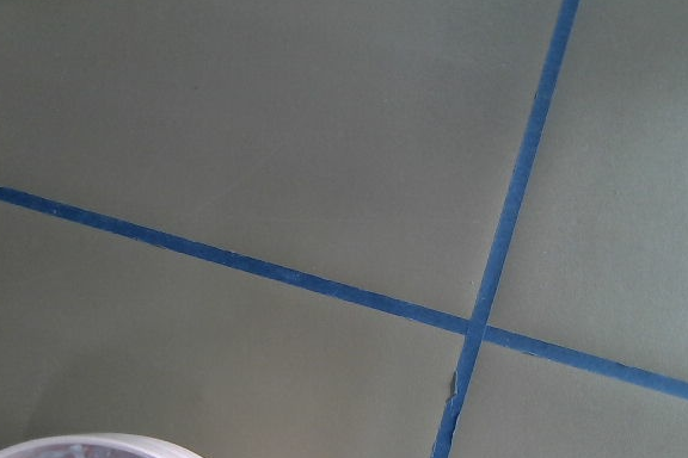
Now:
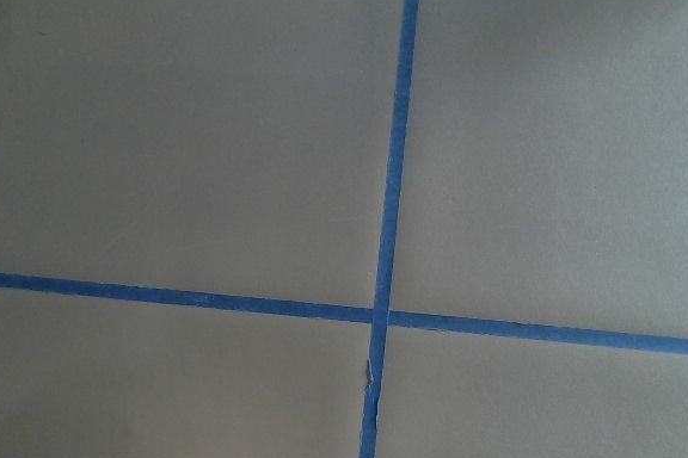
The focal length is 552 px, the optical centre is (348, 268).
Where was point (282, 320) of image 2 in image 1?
[372, 314]
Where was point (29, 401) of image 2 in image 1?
[102, 347]
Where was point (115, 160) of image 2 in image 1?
[226, 115]
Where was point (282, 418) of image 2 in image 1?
[355, 413]
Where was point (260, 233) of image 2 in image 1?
[365, 219]
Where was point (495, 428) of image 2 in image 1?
out of view
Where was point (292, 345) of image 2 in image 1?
[378, 341]
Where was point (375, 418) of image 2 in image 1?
[451, 432]
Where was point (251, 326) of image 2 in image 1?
[339, 314]
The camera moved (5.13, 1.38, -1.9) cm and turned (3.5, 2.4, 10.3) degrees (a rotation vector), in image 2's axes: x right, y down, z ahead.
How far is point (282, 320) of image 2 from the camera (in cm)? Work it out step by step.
In image 1: (372, 314)
Lens distortion: small
With the camera's turn undone = (372, 314) rotated by (-3.5, -2.4, -10.3) degrees = (360, 345)
Shift in x = 360 - 282 = 78 px
Pixels from centre = 360 - 348 = 12 px
Depth = (focal length * move right - pixels from centre * move ahead) / shift = (552 * 5.13 - 12 * (-1.9)) / 78 = (2831.76 - (-22.8)) / 78 = 2854.56 / 78 = 36.6 cm
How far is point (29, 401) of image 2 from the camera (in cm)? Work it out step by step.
In image 1: (102, 347)
Lens distortion: small
With the camera's turn undone = (102, 347) rotated by (-3.5, -2.4, -10.3) degrees = (92, 430)
Shift in x = 92 - 29 = 63 px
Pixels from centre = 92 - 348 = -256 px
Depth = (focal length * move right - pixels from centre * move ahead) / shift = (552 * 5.13 - (-256) * (-1.9)) / 63 = (2831.76 - 486.4) / 63 = 2345.36 / 63 = 37.2 cm
